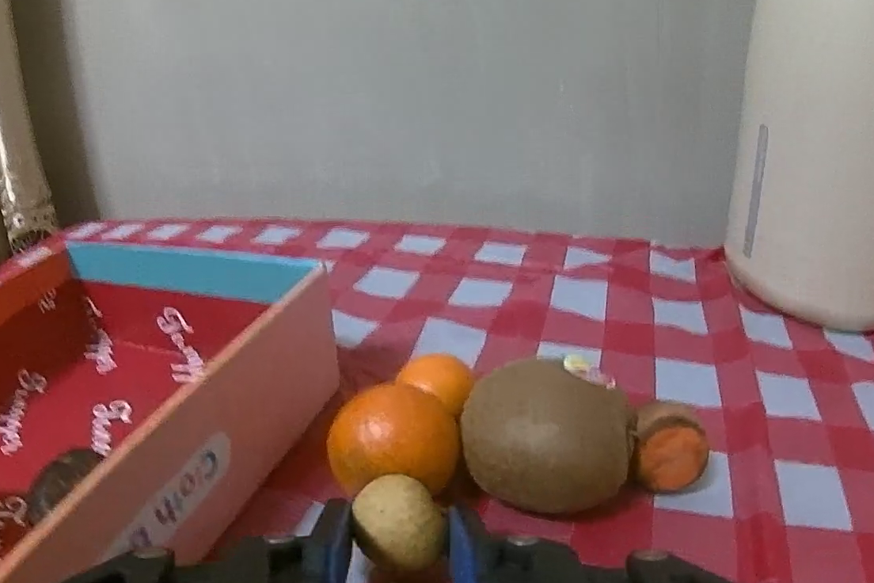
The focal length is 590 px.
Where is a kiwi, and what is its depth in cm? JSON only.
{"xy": [545, 436], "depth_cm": 17.0}
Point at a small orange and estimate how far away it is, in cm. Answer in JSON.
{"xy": [391, 429], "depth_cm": 17.3}
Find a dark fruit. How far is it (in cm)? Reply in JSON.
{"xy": [66, 472], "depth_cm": 17.0}
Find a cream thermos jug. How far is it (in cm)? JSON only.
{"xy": [840, 107], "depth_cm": 20.9}
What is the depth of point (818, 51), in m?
0.20
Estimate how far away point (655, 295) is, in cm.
30.3
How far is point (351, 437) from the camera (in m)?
0.18
